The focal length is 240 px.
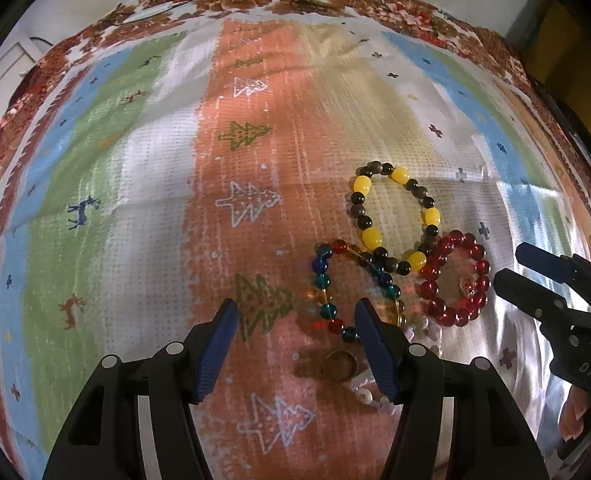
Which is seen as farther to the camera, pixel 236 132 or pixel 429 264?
pixel 236 132

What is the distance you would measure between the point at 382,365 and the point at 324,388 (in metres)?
0.057

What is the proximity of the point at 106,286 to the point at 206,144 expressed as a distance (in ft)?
0.428

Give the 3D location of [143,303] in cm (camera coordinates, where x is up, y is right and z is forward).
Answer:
(-3.8, -9.3, 12.1)

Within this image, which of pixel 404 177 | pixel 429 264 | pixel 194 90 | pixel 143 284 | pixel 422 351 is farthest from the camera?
pixel 194 90

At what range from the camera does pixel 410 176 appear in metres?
0.173

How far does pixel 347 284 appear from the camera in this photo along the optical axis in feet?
0.460

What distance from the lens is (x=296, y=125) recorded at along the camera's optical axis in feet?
0.609

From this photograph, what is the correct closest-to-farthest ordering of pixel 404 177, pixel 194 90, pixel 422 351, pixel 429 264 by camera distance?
pixel 422 351 < pixel 429 264 < pixel 404 177 < pixel 194 90

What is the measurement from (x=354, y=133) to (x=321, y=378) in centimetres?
18.6

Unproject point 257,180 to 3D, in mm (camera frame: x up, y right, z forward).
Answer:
(41, -26, 162)

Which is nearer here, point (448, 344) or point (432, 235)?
point (448, 344)

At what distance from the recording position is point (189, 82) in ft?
0.675

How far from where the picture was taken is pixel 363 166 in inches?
6.67

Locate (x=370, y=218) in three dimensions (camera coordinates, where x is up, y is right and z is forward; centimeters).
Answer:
(1.4, 5.0, 15.3)

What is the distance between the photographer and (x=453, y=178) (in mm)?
179

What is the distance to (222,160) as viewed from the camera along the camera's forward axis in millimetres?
167

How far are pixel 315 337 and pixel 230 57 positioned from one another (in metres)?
0.319

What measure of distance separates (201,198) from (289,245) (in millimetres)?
69

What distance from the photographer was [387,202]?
0.164m

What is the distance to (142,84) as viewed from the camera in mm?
206

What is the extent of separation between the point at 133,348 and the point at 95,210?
11.2 centimetres

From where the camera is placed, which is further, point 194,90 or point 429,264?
point 194,90
